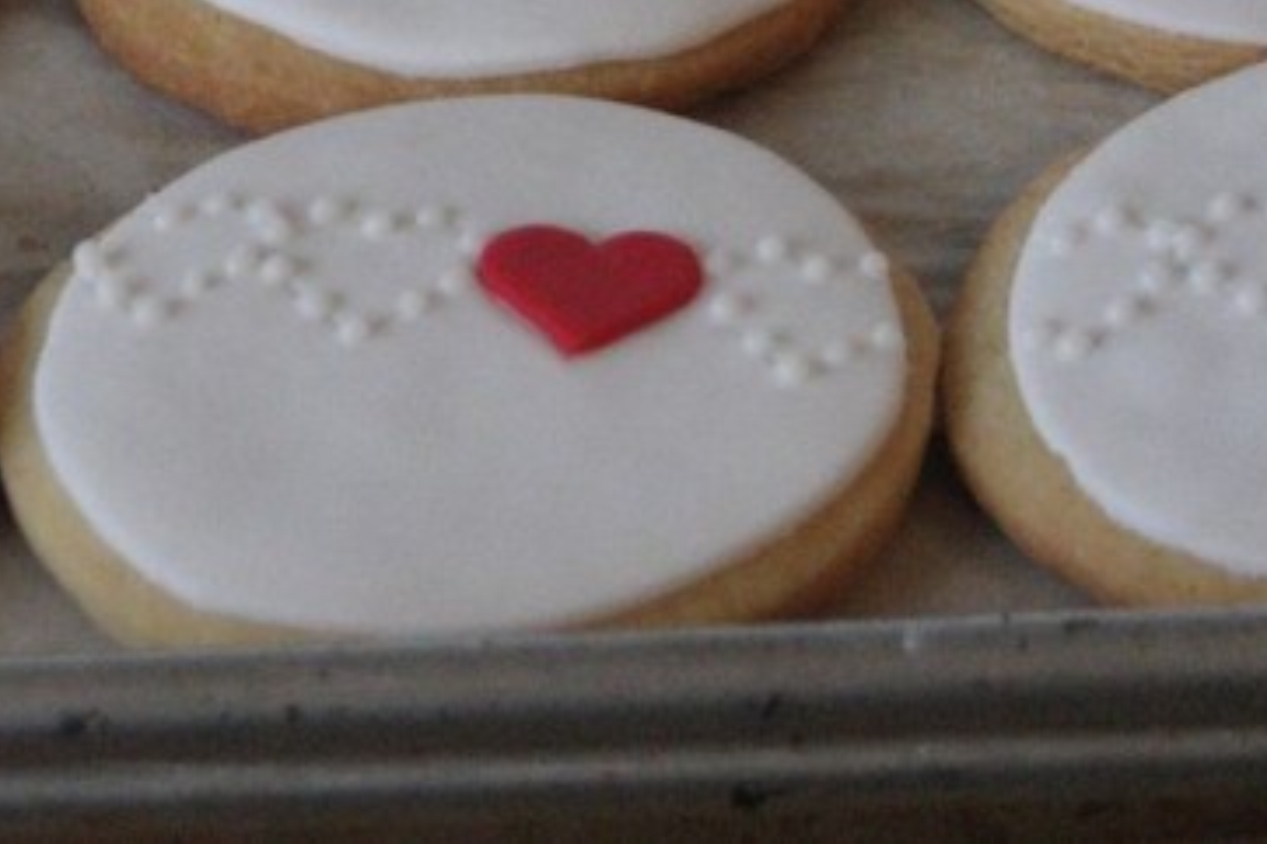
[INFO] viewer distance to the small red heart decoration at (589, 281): 44 centimeters
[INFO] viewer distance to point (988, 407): 44 centimeters
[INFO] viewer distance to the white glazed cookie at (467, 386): 43 centimeters
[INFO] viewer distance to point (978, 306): 44 centimeters
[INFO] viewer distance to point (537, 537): 42 centimeters
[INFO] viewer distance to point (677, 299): 44 centimeters
